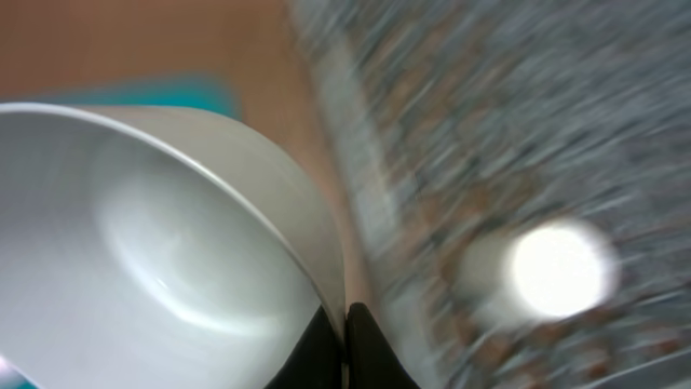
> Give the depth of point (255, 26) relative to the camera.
413 mm
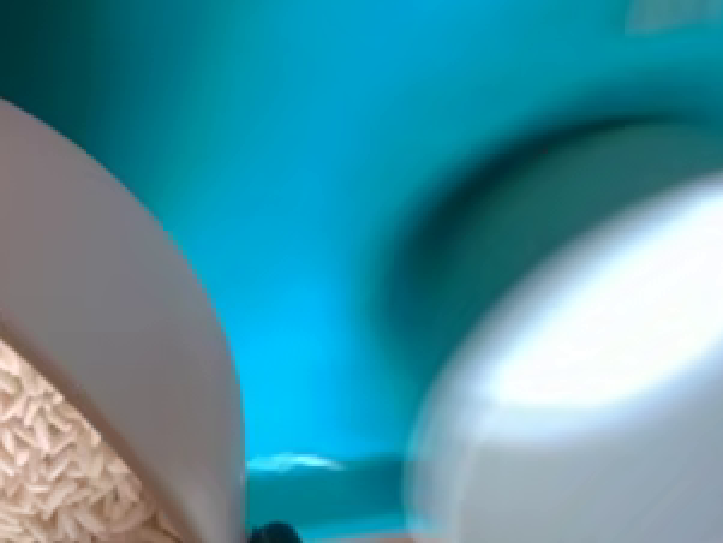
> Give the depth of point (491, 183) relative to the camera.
183 mm
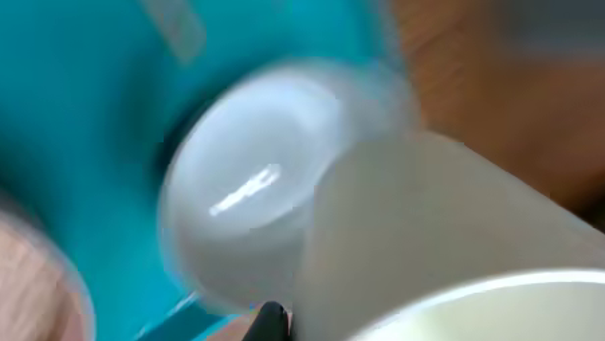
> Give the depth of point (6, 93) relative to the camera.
171 mm
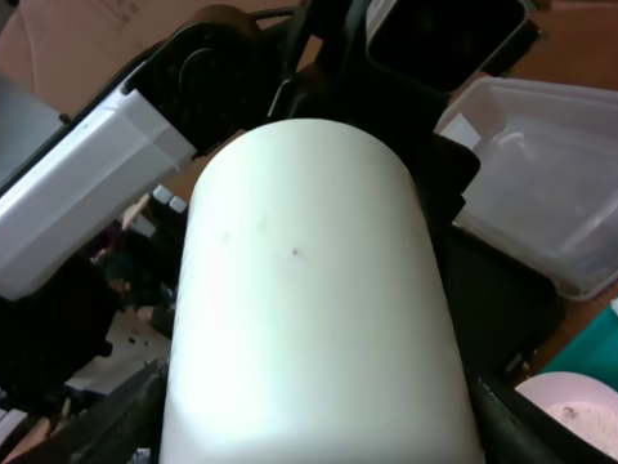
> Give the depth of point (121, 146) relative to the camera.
232 mm
